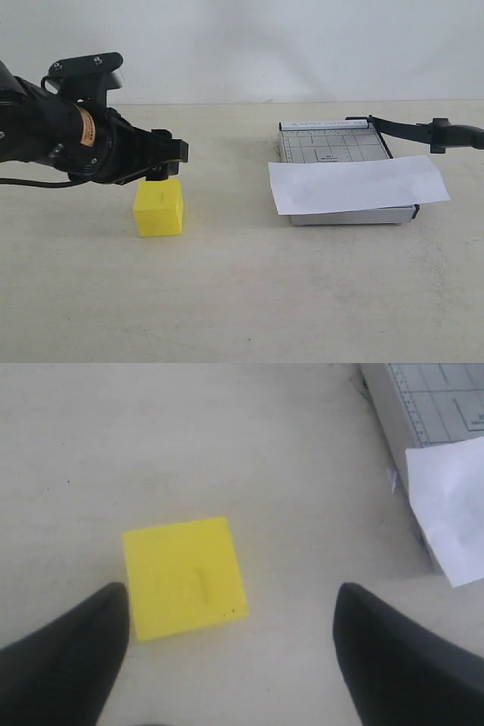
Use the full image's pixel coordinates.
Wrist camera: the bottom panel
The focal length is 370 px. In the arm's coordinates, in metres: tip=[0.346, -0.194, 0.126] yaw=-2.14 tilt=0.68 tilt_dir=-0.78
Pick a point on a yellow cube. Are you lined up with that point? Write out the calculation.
Yellow cube: pixel (185, 575)
Going straight down, the gripper lands at: (208, 635)
Gap right in the image ≈ -0.019 m
Gap up in the image ≈ 0.029 m
Image right, in the arm's axes = (cos(yaw), sin(yaw)) = (cos(-2.14), sin(-2.14)) = (-0.539, -0.842)
Image up, in the arm's axes = (-sin(yaw), cos(yaw)) = (0.842, -0.539)
Move = gap right · image right + gap up · image up = -0.019 · (-0.539, -0.842) + 0.029 · (0.842, -0.539) = (0.035, 0.000) m
New position = tip + move = (0.346, -0.194) + (0.035, 0.000) = (0.381, -0.194) m
Distance to move = √(0.035² + 0.000²) = 0.035 m
Lined up (within 0.02 m)? 0.035 ≥ 0.02, so no
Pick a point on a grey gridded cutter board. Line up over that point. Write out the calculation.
Grey gridded cutter board: pixel (446, 402)
Going straight down, the gripper lands at: (208, 635)
Gap right in the image ≈ 0.196 m
Gap up in the image ≈ 0.192 m
Image right, in the arm's axes = (cos(yaw), sin(yaw)) = (cos(-2.14), sin(-2.14)) = (-0.539, -0.842)
Image up, in the arm's axes = (-sin(yaw), cos(yaw)) = (0.842, -0.539)
Move = gap right · image right + gap up · image up = 0.196 · (-0.539, -0.842) + 0.192 · (0.842, -0.539) = (0.056, -0.269) m
New position = tip + move = (0.346, -0.194) + (0.056, -0.269) = (0.402, -0.463) m
Distance to move = √(0.056² + (-0.269)²) = 0.275 m
Lined up before the move (within 0.02 m)? 0.275 ≥ 0.02, so no
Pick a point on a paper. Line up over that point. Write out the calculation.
Paper: pixel (450, 507)
Going straight down, the gripper lands at: (208, 635)
Gap right in the image ≈ 0.173 m
Gap up in the image ≈ 0.090 m
Image right, in the arm's axes = (cos(yaw), sin(yaw)) = (cos(-2.14), sin(-2.14)) = (-0.539, -0.842)
Image up, in the arm's axes = (-sin(yaw), cos(yaw)) = (0.842, -0.539)
Move = gap right · image right + gap up · image up = 0.173 · (-0.539, -0.842) + 0.090 · (0.842, -0.539) = (-0.017, -0.194) m
New position = tip + move = (0.346, -0.194) + (-0.017, -0.194) = (0.329, -0.388) m
Distance to move = √((-0.017)² + (-0.194)²) = 0.195 m
Lined up before the move (within 0.02 m)? 0.195 ≥ 0.02, so no
